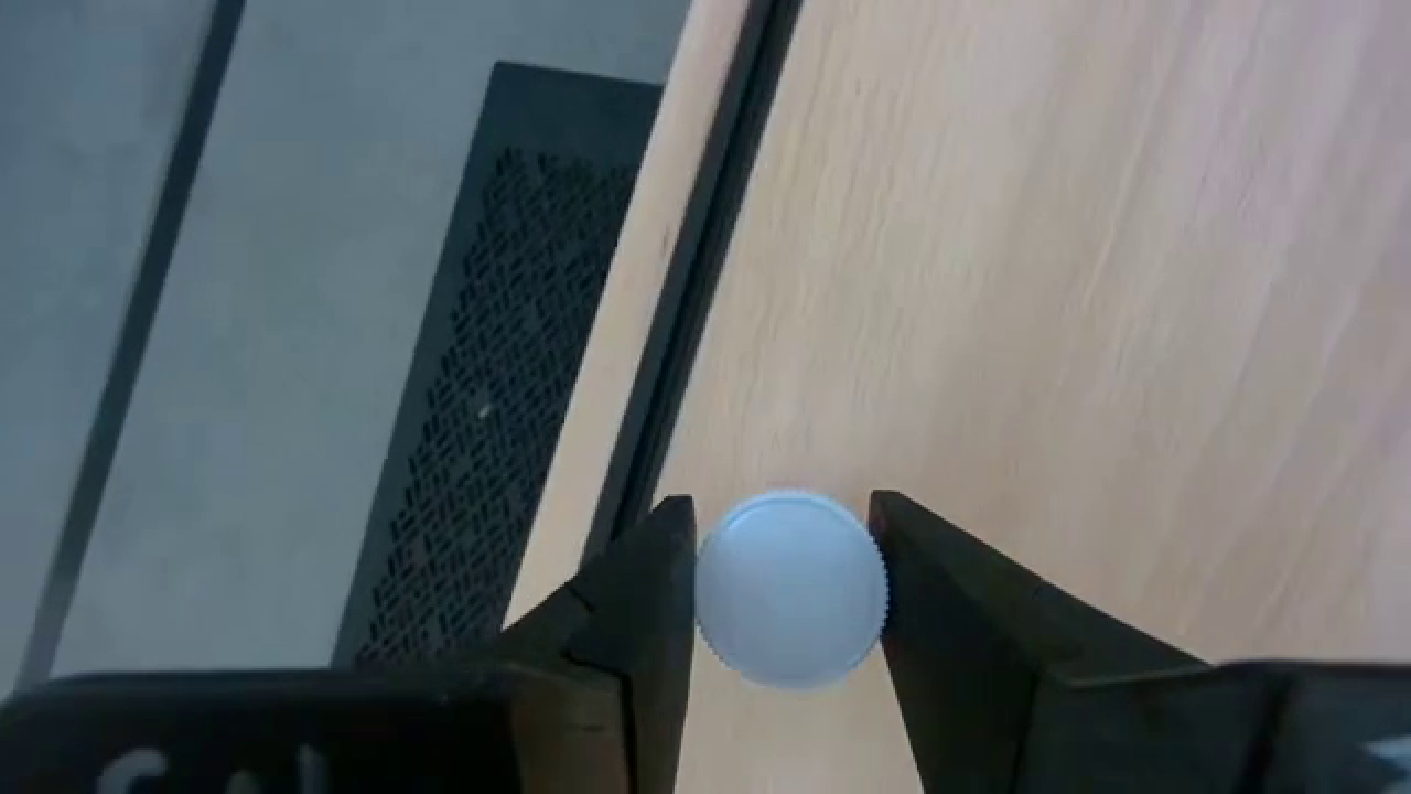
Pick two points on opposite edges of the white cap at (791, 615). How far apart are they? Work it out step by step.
Physical span ≈ 2.4 cm
Edges: (791, 492), (791, 687)
Span in the image = 687 - 492 = 195 px
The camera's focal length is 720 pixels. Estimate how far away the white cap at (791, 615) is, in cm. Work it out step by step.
Depth = focal length * physical span / span in the image = 720 * 2.4 / 195 = 8.9 cm
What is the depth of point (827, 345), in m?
0.161
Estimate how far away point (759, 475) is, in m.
0.163
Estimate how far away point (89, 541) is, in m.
1.296
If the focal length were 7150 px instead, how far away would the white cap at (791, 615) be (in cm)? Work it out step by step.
Depth = focal length * physical span / span in the image = 7150 * 2.4 / 195 = 88.0 cm
